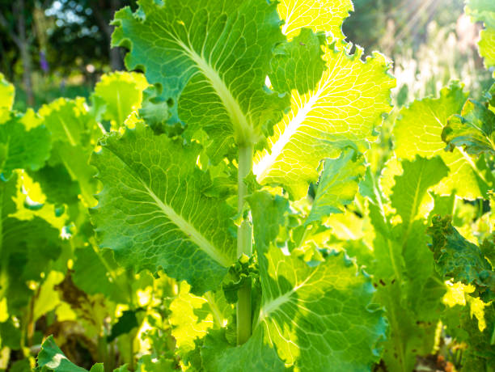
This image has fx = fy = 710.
Question: Depth estimate for the white central rib at [221, 92], please. Give it in metres. Format: JSON
Answer: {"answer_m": 0.514}

Question: how far the spot at pixel [246, 80] from the green stem at [243, 246]
Give it in metres. Format: JSON
Answer: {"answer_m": 0.128}

Question: At what distance from the camera does the green stem at [243, 246] appear (metres)? Format: JSON
Answer: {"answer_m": 0.546}

Question: How far apart are the white central rib at [221, 92] and the green lettuce leaf at [161, 209] in real space, point to point (metres)? Format: JSON
Answer: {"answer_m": 0.099}

